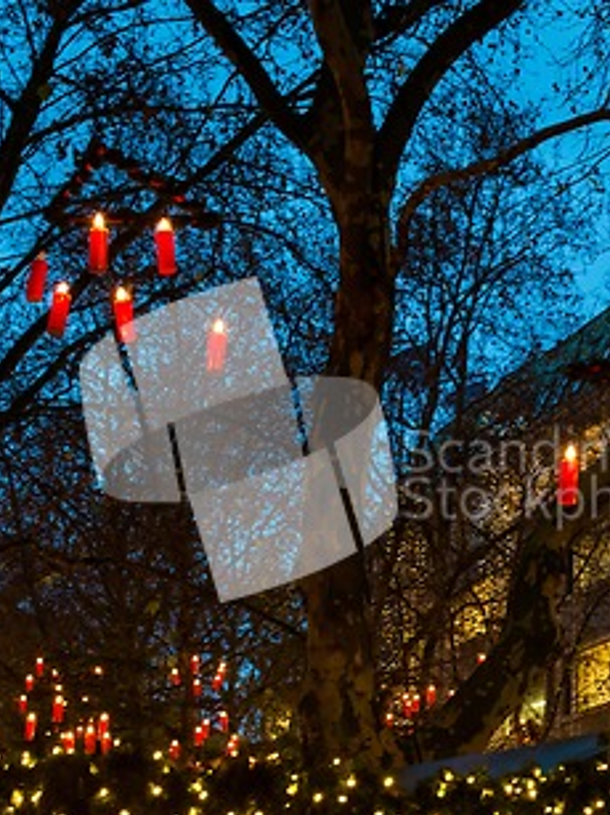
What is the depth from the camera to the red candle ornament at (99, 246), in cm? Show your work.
Edges: (99, 211), (99, 274)
Physical span across the view ≈ 35.4 cm
Span in the image = 274 − 211 = 63 px
Focal length ≈ 1640 px
Distance from the camera = focal length × physical span / span in the image = 1640 × 35.4 / 63 = 921.5 cm
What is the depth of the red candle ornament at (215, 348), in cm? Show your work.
Edges: (219, 318), (215, 372)
Physical span across the view ≈ 31.7 cm
Span in the image = √((219 − 215)² + (372 − 318)²) = 54 px
Distance from the camera = focal length × physical span / span in the image = 1640 × 31.7 / 54 = 962.7 cm
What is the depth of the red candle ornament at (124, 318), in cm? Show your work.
Edges: (121, 285), (124, 344)
Physical span across the view ≈ 32.8 cm
Span in the image = √((124 − 121)² + (344 − 285)²) = 59 px
Distance from the camera = focal length × physical span / span in the image = 1640 × 32.8 / 59 = 911.7 cm
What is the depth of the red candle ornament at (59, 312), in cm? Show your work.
Edges: (64, 281), (53, 336)
Physical span across the view ≈ 34.2 cm
Span in the image = √((64 − 53)² + (336 − 281)²) = 56 px
Distance from the camera = focal length × physical span / span in the image = 1640 × 34.2 / 56 = 1001.6 cm
